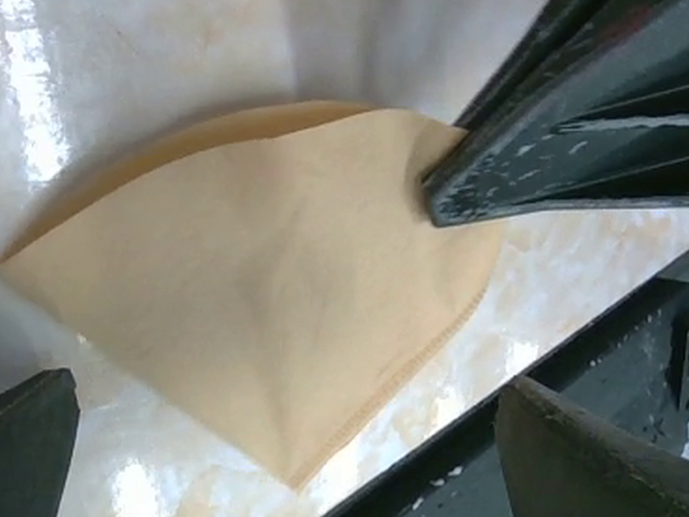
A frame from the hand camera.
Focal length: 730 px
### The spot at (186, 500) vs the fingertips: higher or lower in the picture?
lower

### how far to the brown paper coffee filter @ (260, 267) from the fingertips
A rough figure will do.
about 3 cm

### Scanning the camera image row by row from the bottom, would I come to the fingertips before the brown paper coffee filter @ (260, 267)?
yes

